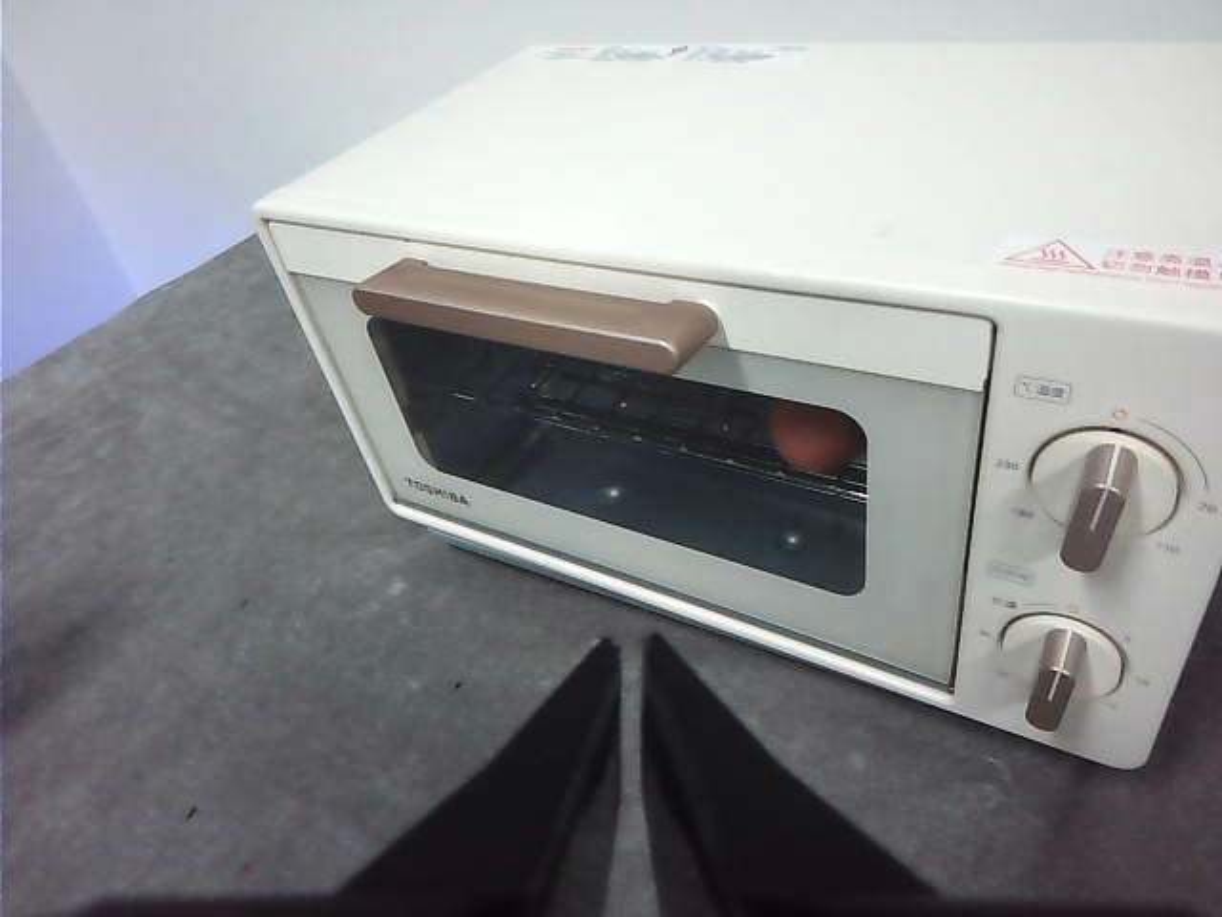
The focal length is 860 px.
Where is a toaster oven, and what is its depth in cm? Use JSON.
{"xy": [764, 230], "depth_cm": 26.6}
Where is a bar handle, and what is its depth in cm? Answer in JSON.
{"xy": [537, 316], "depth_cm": 27.2}
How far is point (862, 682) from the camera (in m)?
0.372
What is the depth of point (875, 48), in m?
0.381
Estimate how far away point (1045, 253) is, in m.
0.230
